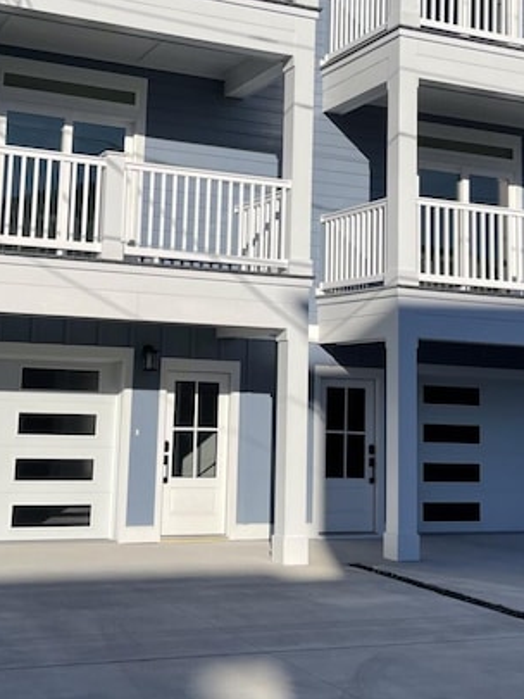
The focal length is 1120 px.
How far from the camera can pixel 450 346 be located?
48.0 feet

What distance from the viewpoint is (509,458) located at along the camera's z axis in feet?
50.1

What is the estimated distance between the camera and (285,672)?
23.7 ft

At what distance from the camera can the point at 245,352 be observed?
1354cm

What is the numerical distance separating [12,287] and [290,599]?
378cm

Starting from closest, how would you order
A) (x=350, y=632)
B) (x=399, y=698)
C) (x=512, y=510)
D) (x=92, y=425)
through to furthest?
(x=399, y=698) < (x=350, y=632) < (x=92, y=425) < (x=512, y=510)

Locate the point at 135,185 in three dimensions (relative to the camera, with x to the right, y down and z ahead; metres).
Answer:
(-1.27, -1.65, 11.14)

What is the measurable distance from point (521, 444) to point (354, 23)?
6035 millimetres

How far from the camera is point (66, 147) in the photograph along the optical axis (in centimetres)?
1244

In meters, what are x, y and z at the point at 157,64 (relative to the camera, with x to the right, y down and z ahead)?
(-1.22, -3.33, 12.83)

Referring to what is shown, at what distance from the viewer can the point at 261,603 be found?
954 cm

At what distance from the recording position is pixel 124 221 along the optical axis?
11004 mm

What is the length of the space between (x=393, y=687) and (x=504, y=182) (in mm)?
9569

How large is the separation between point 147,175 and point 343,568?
4.66m

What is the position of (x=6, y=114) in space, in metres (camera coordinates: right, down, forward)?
(-2.86, -2.61, 12.27)

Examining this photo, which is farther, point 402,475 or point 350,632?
point 402,475

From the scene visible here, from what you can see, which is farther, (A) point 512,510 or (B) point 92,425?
(A) point 512,510

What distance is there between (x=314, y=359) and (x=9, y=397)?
370cm

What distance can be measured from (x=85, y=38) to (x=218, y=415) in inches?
182

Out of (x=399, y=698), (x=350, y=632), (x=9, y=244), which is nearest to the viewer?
(x=399, y=698)

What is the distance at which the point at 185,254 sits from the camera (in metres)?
11.2

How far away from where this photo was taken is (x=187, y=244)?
12.2 metres

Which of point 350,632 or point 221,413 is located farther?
point 221,413
